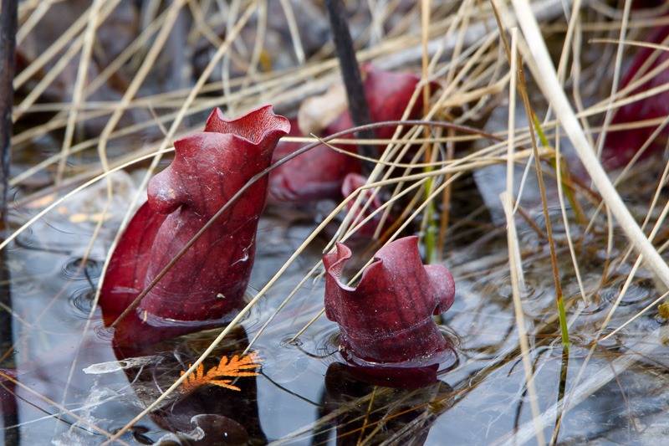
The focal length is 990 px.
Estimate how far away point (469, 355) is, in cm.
34.9
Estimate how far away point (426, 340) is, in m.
0.340
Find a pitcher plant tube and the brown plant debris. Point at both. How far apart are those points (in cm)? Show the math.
Pitcher plant tube: pixel (181, 221), depth ~ 34.6 cm
Brown plant debris: pixel (222, 371), depth ~ 34.2 cm
Difference across the image ~ 5.4 cm
Depth difference = 34.6 - 34.2 = 0.4 cm
Total distance = sqrt(difference across the image**2 + depth difference**2) = sqrt(5.4**2 + 0.4**2) = 5.4 cm
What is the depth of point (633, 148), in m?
0.499
